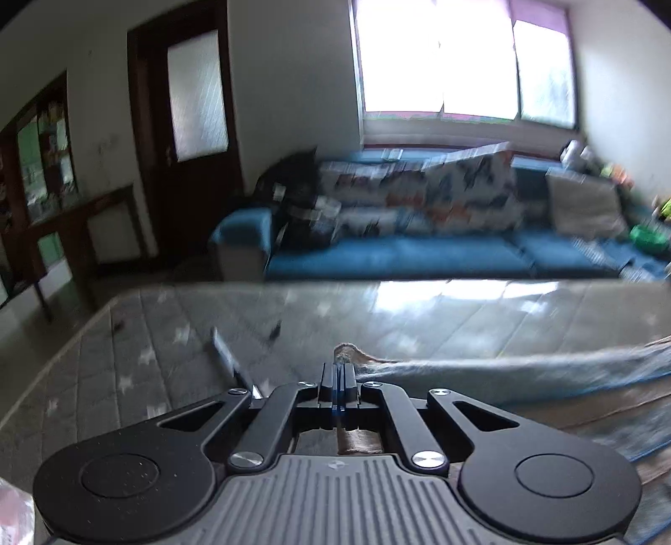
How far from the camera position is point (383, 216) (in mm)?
1510

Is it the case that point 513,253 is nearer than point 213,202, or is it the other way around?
point 513,253

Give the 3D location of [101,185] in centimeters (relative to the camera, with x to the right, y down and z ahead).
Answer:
(-195.4, -89.7, 191.2)

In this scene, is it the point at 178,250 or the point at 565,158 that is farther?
the point at 178,250

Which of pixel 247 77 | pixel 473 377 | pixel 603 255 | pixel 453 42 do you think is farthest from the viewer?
pixel 453 42

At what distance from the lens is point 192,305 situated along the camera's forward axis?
1.261ft

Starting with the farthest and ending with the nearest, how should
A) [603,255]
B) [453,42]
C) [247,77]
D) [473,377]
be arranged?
1. [453,42]
2. [247,77]
3. [603,255]
4. [473,377]

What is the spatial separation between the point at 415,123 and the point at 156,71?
2.122 m

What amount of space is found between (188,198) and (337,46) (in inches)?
60.17

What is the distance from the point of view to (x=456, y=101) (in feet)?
6.889

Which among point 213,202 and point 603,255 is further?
point 213,202

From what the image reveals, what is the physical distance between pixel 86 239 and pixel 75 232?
0.131 metres

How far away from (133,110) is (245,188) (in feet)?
3.835

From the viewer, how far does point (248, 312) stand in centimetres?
36.0

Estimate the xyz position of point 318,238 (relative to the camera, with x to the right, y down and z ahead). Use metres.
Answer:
(-0.081, -0.239, 1.321)

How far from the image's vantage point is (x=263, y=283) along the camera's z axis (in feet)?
4.004

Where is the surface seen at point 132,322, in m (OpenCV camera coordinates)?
(-0.281, 0.038, 0.359)

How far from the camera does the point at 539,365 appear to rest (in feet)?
0.594

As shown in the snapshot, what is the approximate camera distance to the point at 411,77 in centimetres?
205.6

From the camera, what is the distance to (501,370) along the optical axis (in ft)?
0.585

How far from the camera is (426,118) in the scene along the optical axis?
208.5 centimetres

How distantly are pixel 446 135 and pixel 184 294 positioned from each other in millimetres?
2369

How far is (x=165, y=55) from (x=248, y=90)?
101.2cm
